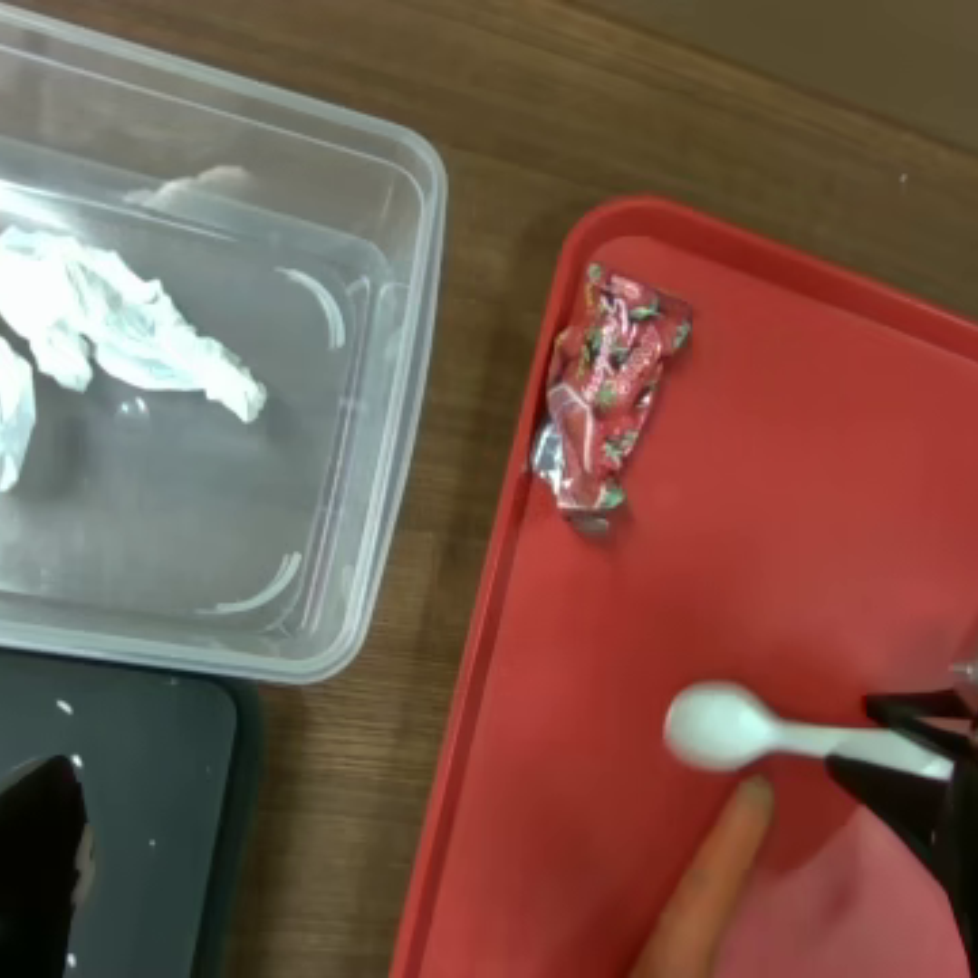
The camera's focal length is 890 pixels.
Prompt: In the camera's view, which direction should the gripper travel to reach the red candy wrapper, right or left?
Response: right

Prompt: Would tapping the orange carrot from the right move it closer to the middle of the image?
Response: yes

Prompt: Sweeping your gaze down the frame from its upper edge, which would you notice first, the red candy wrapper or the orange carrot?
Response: the red candy wrapper

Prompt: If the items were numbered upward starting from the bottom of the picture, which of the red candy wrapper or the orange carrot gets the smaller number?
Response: the orange carrot

